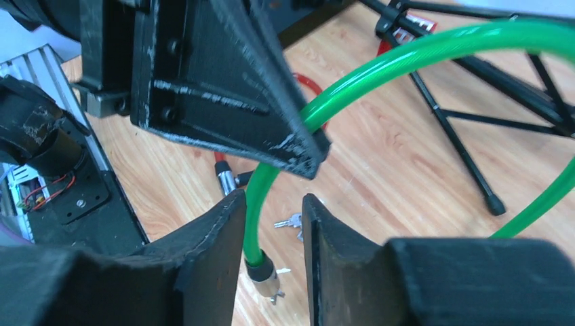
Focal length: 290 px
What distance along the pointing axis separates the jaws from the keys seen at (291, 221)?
10.1 centimeters.
